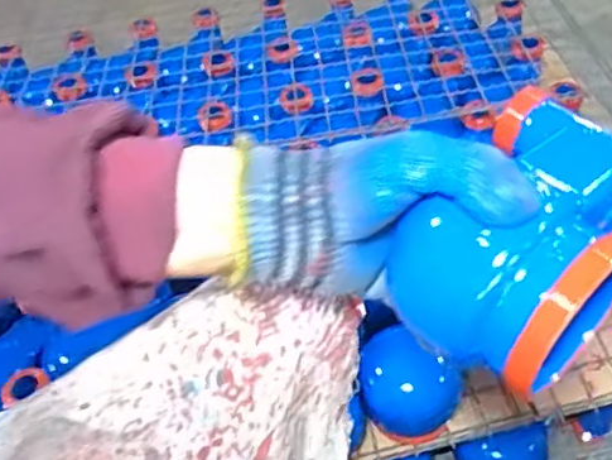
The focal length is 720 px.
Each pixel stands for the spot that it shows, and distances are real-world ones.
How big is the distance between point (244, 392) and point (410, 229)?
0.125 metres

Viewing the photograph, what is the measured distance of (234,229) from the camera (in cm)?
31.6

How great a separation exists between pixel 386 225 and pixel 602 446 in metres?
0.588

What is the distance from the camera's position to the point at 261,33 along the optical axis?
39.41 inches

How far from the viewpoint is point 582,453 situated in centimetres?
77.7

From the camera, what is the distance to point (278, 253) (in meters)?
0.330

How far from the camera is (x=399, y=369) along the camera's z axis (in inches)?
25.81

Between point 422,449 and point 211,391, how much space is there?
1.213 ft

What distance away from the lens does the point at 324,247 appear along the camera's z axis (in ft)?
1.059

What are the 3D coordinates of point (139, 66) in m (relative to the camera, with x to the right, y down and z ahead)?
(-0.227, -0.223, 0.992)

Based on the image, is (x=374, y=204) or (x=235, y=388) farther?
(x=235, y=388)

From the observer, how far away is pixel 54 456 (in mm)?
370

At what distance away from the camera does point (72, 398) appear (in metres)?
0.385

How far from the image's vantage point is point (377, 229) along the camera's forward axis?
32.0 cm

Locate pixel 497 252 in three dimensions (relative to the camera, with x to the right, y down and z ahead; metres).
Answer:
(0.079, 0.009, 0.295)

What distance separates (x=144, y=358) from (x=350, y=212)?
149mm

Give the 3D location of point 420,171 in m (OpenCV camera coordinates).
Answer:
(0.048, -0.024, 0.299)

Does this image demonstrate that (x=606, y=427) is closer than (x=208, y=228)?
No

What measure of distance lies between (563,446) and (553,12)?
95.5cm

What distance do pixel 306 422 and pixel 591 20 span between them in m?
1.194

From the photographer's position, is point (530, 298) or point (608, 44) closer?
point (530, 298)

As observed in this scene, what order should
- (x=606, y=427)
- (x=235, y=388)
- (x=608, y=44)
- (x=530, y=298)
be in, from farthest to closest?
1. (x=608, y=44)
2. (x=606, y=427)
3. (x=235, y=388)
4. (x=530, y=298)

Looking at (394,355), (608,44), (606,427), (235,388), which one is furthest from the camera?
(608,44)
